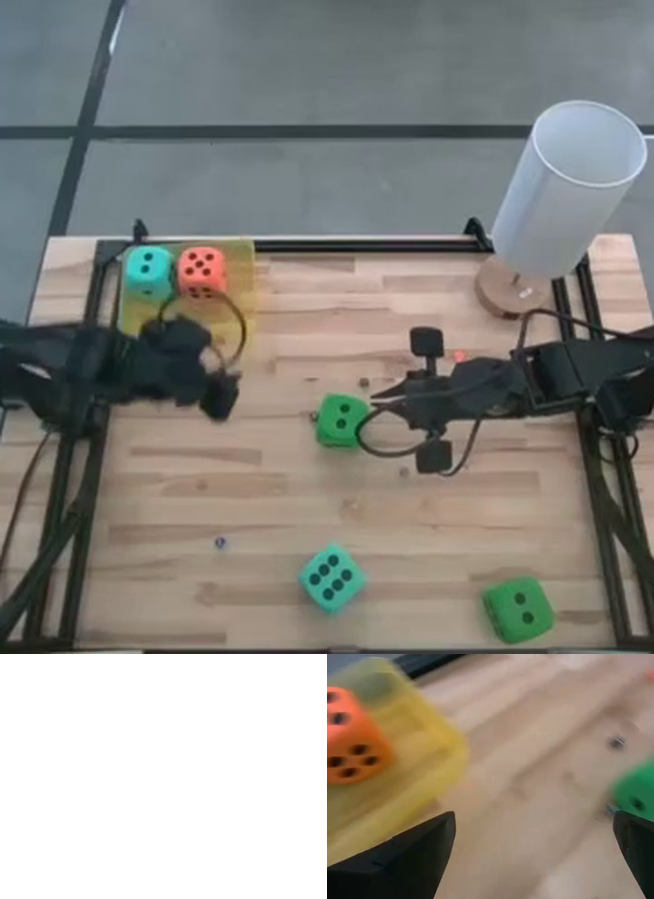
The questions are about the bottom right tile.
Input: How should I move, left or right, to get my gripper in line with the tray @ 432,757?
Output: left
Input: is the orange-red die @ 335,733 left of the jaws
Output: yes
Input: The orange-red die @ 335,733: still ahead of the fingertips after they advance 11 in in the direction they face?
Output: no
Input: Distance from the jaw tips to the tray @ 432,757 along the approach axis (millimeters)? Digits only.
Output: 203
